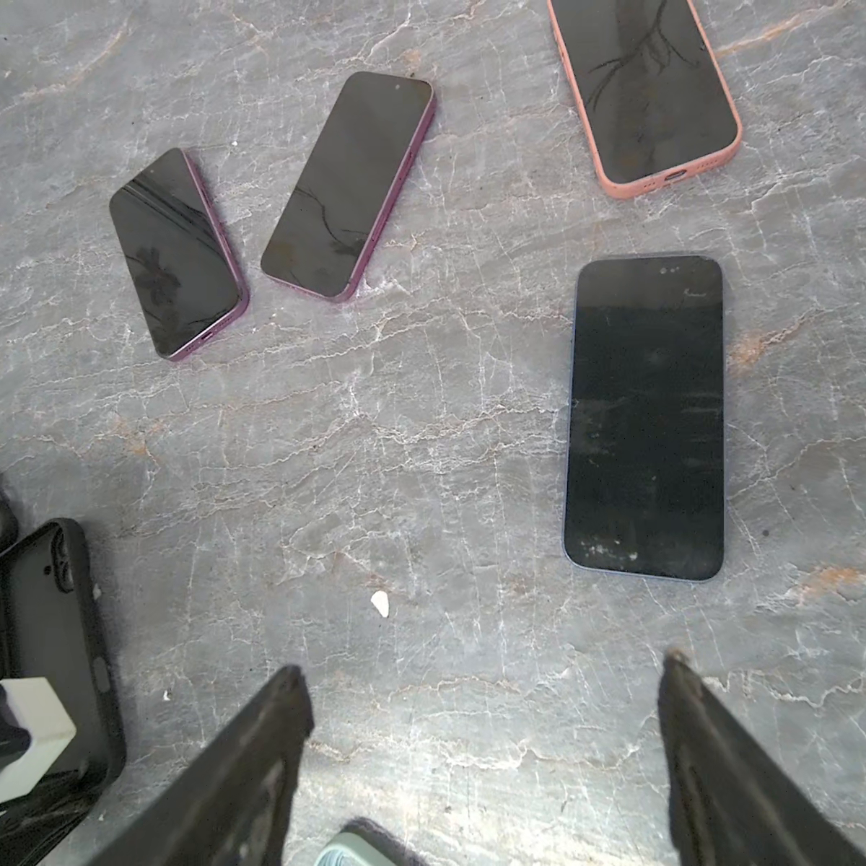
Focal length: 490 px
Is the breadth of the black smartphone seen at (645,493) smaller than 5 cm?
No
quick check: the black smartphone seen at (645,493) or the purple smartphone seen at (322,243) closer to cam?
The black smartphone
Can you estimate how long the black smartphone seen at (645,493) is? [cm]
About 14.4 cm
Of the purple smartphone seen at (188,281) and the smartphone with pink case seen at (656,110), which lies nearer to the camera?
The smartphone with pink case
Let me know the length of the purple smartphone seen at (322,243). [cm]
About 14.5 cm
